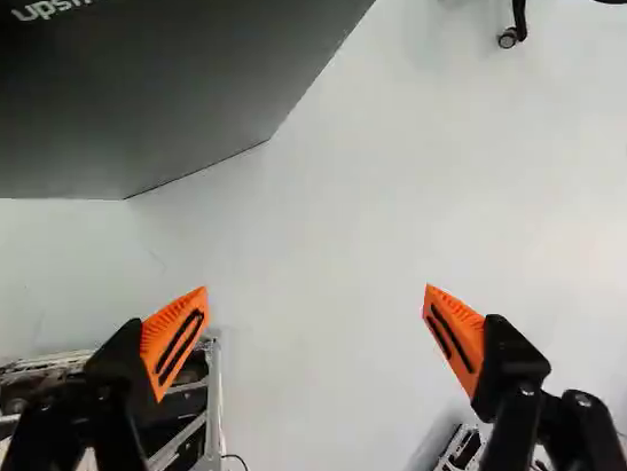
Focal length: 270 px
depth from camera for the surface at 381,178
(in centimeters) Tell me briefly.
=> The z-distance from the camera to the surface at 381,178 is 102.9 cm.
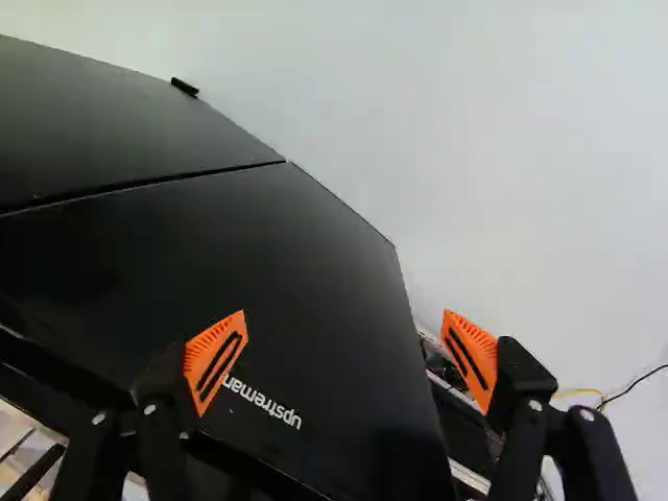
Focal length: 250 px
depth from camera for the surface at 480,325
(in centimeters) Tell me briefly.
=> The z-distance from the camera to the surface at 480,325 is 102.1 cm.
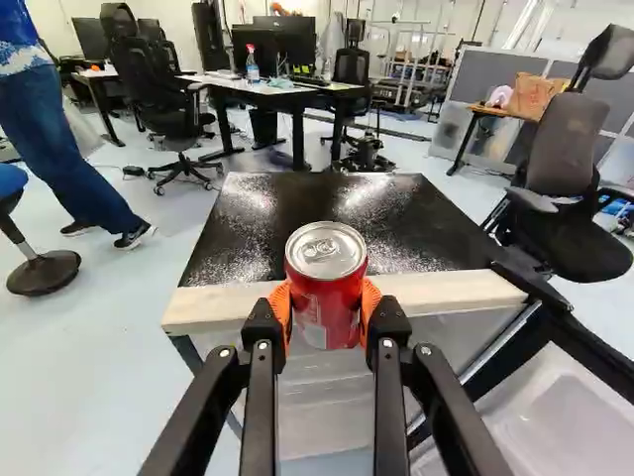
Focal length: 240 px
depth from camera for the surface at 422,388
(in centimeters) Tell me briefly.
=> The z-distance from the camera to the surface at 422,388 is 11.4 cm.
